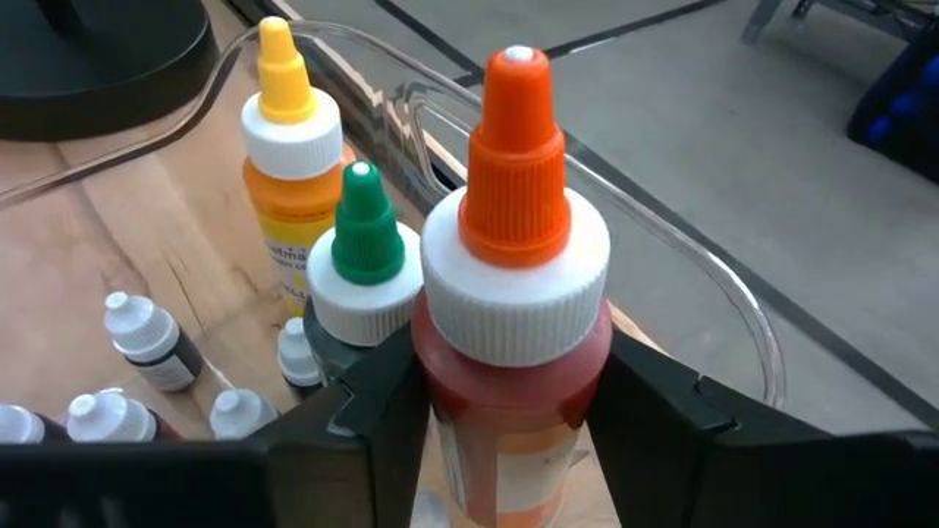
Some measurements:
the white cap near (141, 324) z-depth ... 152 mm
claw alignment to the food coloring bottle near (509, 323) ... Left: 5 mm, up: 24 mm
the white cap near (141, 324) horizontal side vs hand ... Left
